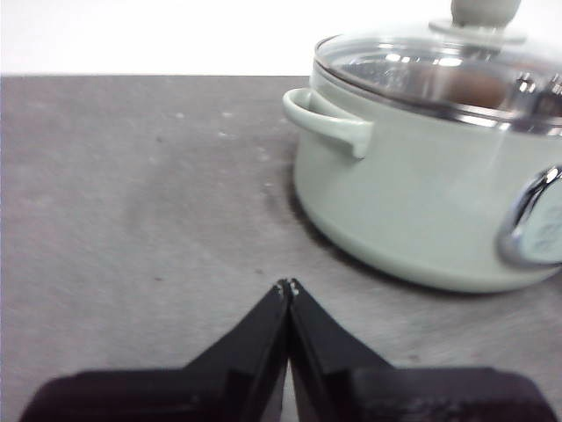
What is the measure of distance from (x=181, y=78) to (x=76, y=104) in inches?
7.82

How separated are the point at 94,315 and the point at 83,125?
0.332 m

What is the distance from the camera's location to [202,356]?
8.5 centimetres

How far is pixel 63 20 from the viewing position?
24.67 inches

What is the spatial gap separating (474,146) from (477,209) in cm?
4.0

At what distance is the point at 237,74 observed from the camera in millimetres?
759

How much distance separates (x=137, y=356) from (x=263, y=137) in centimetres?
34.8

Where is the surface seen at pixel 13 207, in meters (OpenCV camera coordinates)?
(-0.240, -0.003, 0.351)

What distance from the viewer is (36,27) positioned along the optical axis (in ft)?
2.033

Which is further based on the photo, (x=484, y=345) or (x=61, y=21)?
(x=61, y=21)

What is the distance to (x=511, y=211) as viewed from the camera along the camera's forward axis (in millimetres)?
233

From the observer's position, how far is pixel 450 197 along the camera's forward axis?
24.0 centimetres

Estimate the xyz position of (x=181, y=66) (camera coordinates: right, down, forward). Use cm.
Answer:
(-19.3, -26.4, 72.8)

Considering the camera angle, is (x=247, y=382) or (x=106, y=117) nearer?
(x=247, y=382)

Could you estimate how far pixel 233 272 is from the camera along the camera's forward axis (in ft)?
1.013

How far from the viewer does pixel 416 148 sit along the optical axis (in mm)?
237

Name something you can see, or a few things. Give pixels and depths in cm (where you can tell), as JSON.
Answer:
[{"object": "steamer", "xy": [421, 185], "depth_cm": 24.5}, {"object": "potato", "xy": [470, 88]}]

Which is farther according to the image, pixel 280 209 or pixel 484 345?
pixel 280 209
